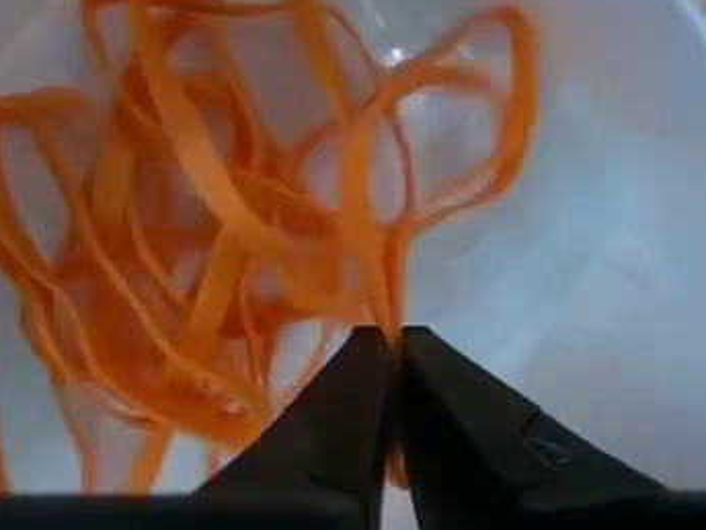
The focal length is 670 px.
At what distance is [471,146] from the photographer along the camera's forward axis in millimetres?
143

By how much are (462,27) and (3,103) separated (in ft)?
0.30

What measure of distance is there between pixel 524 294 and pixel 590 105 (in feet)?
0.15

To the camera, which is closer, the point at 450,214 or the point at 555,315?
the point at 450,214

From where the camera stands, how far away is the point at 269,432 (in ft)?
0.23

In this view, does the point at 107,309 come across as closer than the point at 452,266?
Yes

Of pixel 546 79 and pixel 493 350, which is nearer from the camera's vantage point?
pixel 546 79

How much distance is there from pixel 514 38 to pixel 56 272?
10.5 centimetres

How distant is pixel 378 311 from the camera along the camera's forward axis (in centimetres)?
13.3

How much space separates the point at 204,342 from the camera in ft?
0.43

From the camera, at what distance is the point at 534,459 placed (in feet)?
0.21

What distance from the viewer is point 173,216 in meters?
0.13

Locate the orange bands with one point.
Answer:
[224,253]

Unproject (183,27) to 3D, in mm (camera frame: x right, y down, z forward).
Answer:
(-32, -45, 124)

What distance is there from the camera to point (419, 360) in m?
0.09

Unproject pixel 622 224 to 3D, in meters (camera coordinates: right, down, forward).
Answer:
(0.065, -0.010, 0.161)

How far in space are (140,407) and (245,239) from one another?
42mm

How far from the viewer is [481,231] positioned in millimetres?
152
